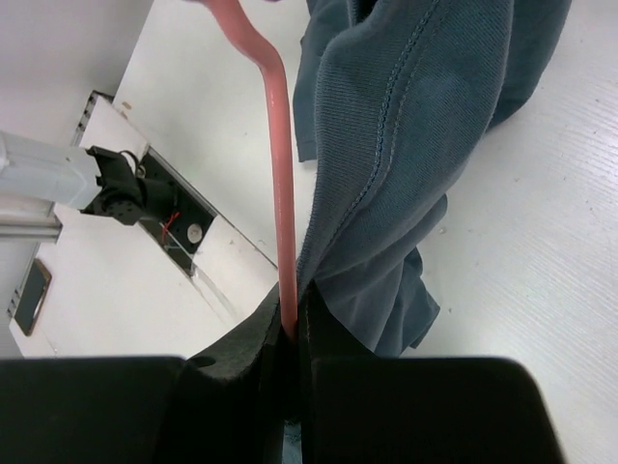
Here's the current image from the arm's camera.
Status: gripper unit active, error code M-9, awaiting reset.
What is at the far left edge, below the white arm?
A dark, phone-like object
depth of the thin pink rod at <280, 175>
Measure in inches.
3.8
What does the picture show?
A black gripper is close to a bunched grey-blue cloth and a thin pink rod over a white table, with part of a white robot arm at the left.
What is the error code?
M-9
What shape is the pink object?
It is long and thin, with a bend near the top.
